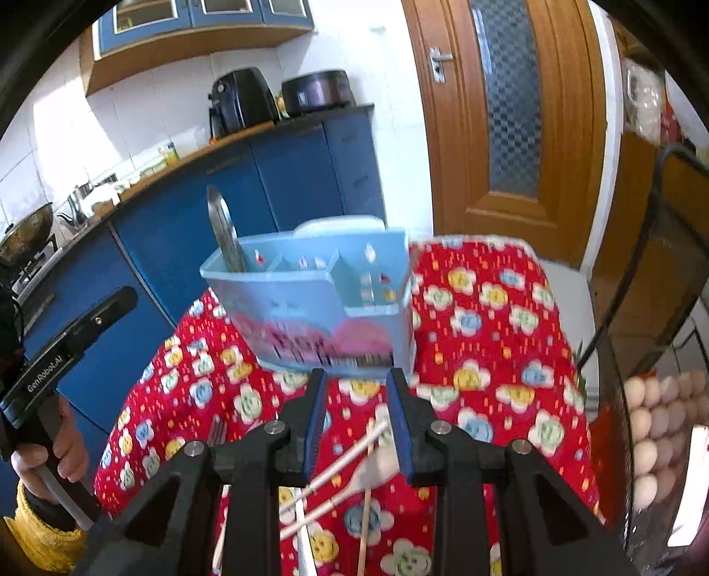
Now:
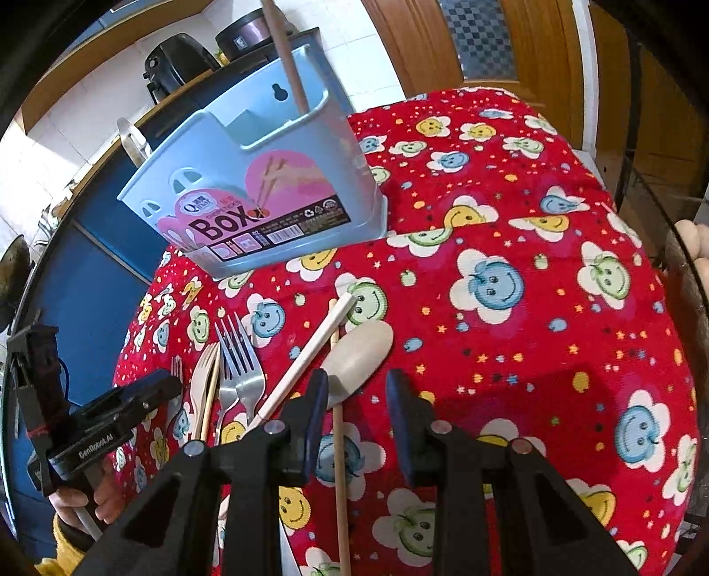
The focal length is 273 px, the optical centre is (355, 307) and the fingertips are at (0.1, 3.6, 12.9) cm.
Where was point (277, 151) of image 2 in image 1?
[368, 321]
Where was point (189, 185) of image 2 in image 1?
[286, 311]
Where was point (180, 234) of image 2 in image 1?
[253, 329]
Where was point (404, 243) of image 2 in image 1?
[427, 396]
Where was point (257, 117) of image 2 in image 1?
[347, 266]
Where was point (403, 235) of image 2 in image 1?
[426, 386]
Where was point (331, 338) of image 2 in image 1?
[368, 448]
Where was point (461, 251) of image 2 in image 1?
[462, 410]
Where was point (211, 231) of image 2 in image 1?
[286, 342]
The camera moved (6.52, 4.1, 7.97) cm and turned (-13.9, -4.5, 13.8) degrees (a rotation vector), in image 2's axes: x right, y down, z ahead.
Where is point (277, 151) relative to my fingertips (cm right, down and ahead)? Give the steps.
In image 1: (368, 321)
Lens distortion: too large to triangulate
Depth by eye ≈ 12.6 cm
Right of the camera ≈ -4.2 cm
Down from the camera ≈ -8.5 cm
Offset = (right, down, depth) - fingertips = (-4.2, -8.5, 12.6) - (0.1, 3.6, 12.9) = (-4.3, -12.1, -0.3) cm
If I closed now, would that point be between the fingertips? no
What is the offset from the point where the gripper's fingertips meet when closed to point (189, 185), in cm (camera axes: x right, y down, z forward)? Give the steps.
In image 1: (286, 311)
Lens distortion: too large to triangulate
Depth by eye ≈ 14.1 cm
Right of the camera ≈ -10.9 cm
Down from the camera ≈ -8.0 cm
Offset = (right, down, depth) - fingertips = (-10.9, -8.0, 14.1) - (0.1, 3.6, 12.9) = (-11.0, -11.6, 1.2) cm
If I closed now, would that point be between the fingertips? no
